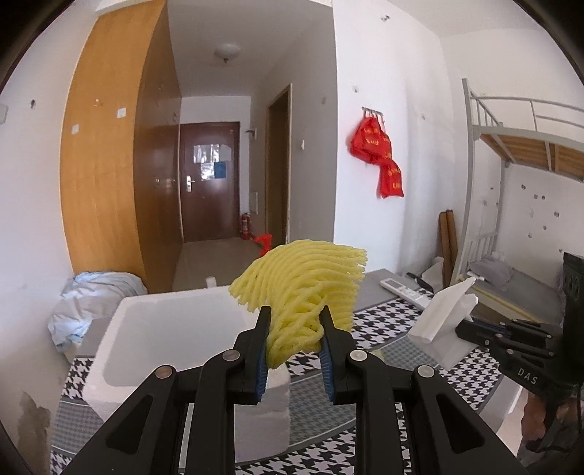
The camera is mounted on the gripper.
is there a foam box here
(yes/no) Yes.
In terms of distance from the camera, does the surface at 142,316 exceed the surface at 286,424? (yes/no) Yes.
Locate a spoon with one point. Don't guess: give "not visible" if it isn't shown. not visible
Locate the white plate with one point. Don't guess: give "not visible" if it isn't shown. not visible
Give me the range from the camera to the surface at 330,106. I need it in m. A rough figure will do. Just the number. 1.3
